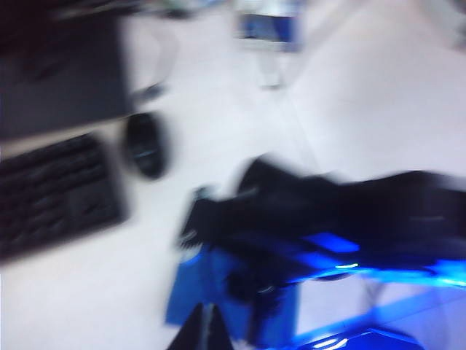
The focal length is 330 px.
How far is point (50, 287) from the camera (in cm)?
43.4
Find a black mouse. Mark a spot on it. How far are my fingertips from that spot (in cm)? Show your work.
Where the fingertips would meet: at (206, 308), depth ≈ 9.5 cm
Black mouse: at (144, 142), depth ≈ 47.1 cm
Forward = object depth - fingertip depth = 47.1 - 9.5 = 37.6 cm
Right of the fingertips ≈ -12.6 cm
Down from the fingertips ≈ -8.5 cm
Straight-line distance = sqrt(forward^2 + right^2 + down^2) = sqrt(37.6^2 + (-12.6)^2 + (-8.5)^2) = 40.6 cm
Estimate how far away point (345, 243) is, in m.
0.21
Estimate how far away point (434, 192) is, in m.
0.19
